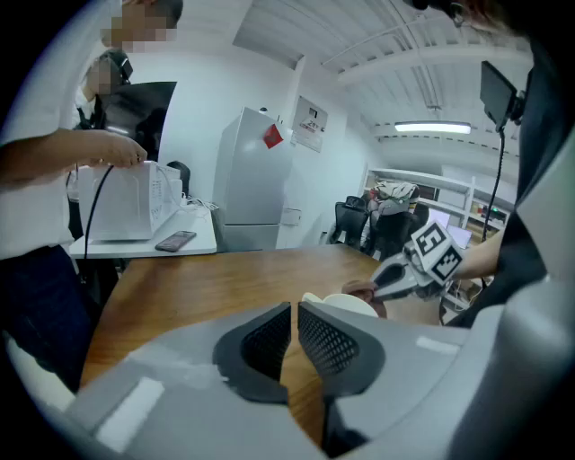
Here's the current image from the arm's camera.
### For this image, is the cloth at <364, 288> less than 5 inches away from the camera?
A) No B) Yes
A

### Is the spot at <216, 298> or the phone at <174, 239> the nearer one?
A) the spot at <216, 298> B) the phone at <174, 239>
A

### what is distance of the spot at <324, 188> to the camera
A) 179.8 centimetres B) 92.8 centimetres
A

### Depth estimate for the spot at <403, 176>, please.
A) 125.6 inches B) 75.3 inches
B

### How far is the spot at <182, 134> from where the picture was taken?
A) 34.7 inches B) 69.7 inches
A

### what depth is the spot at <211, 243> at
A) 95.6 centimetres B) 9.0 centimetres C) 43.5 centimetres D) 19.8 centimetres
C

